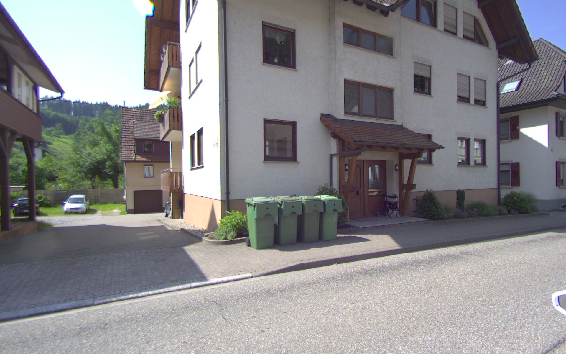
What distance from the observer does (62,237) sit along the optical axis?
28.9 feet

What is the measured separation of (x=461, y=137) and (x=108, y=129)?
4401 centimetres

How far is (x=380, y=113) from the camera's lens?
11.3 m

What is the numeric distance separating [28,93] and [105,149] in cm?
2609

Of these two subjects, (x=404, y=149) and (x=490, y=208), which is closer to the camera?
(x=404, y=149)

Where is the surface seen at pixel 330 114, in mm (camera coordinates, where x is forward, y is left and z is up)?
(9760, -1508, 2097)

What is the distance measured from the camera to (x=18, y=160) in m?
49.5

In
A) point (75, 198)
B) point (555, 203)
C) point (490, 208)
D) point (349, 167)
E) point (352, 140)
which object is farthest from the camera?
point (75, 198)

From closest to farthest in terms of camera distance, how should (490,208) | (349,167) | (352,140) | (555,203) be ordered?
1. (352,140)
2. (349,167)
3. (490,208)
4. (555,203)

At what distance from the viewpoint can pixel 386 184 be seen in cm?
1108

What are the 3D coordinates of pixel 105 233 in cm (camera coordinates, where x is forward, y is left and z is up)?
(956, 592, -171)

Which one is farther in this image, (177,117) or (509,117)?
(509,117)

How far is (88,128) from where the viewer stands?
131 feet

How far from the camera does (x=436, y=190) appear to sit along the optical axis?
12718 mm

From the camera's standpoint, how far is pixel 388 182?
11.0 m

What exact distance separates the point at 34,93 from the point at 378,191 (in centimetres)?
1524

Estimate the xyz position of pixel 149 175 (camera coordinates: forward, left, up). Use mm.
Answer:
(31680, 14870, 394)

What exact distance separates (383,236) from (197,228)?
5.79 meters

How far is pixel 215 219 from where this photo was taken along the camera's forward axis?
8.32m

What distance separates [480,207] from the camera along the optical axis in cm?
1245

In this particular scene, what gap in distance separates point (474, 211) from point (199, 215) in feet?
36.2

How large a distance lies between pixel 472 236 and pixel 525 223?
12.9 feet

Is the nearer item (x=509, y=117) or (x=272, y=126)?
(x=272, y=126)
